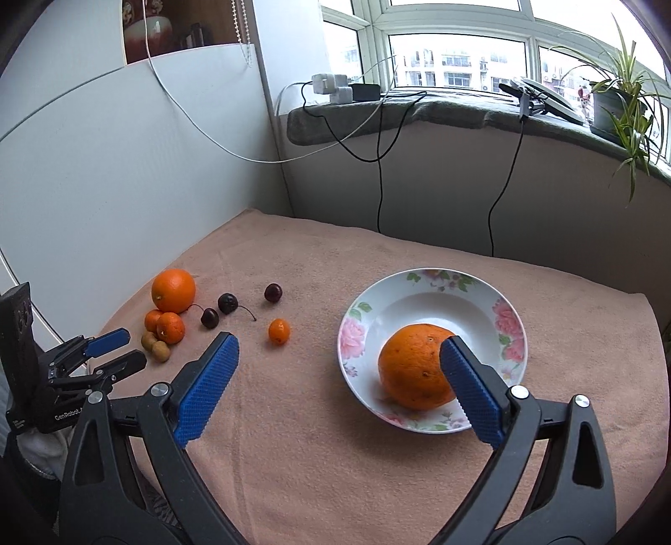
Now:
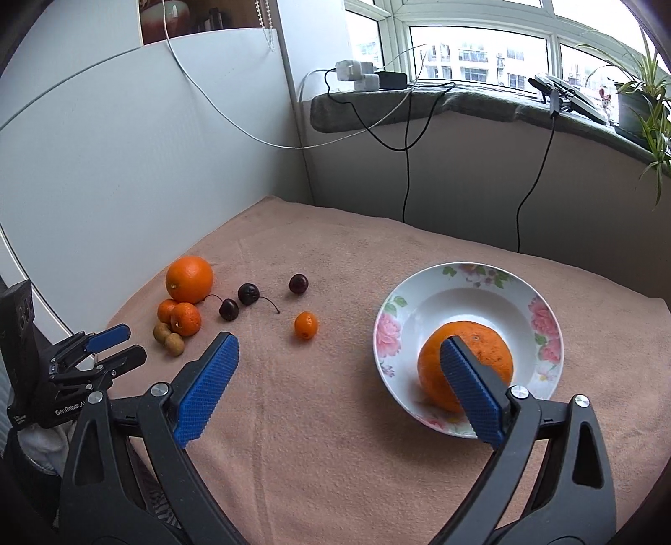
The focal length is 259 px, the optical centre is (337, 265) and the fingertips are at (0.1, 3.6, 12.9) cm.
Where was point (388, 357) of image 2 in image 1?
[351, 359]
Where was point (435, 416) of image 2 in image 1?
[395, 412]
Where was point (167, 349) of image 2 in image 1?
[154, 356]
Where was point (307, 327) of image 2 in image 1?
[279, 332]
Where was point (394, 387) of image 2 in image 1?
[356, 387]
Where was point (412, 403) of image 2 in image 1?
[373, 401]
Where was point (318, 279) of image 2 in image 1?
[292, 288]
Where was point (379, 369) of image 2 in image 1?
[342, 369]
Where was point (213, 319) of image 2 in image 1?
[196, 327]
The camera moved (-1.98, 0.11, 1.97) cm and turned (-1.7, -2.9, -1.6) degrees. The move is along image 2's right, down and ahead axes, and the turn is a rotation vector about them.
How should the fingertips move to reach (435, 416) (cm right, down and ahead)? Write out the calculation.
Same point in image 1: (395, 412)
Lens distortion: too large to triangulate
Depth by eye ≈ 15.1 cm
Right of the camera ≈ 6.9 cm
Down from the camera ≈ 10.7 cm
From the fingertips = (right, down, depth) - fingertips = (6.9, 10.7, 15.1) - (0.1, 3.6, 12.9) = (6.8, 7.1, 2.2) cm
Between the fingers? no
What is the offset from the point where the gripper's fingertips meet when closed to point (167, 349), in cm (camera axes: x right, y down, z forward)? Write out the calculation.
Same point in image 1: (154, 356)
Lens distortion: too large to triangulate
Depth by eye ≈ 24.7 cm
Right of the camera ≈ -20.2 cm
Down from the camera ≈ 10.1 cm
From the fingertips = (right, down, depth) - fingertips = (-20.2, 10.1, 24.7) - (0.1, 3.6, 12.9) = (-20.3, 6.5, 11.8) cm
Between the fingers? no
